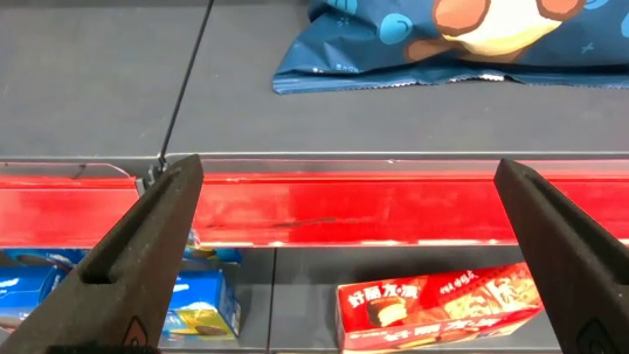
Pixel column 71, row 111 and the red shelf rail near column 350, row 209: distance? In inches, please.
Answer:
Approx. 6.2 in
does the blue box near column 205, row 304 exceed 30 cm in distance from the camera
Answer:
Yes
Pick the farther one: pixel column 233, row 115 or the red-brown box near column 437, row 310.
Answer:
The red-brown box near column 437, row 310
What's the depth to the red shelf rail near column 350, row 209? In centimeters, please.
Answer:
Approx. 18.5 cm
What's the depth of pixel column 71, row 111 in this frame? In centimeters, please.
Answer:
Approx. 20.8 cm
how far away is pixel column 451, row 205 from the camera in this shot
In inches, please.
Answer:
Approx. 7.1 in
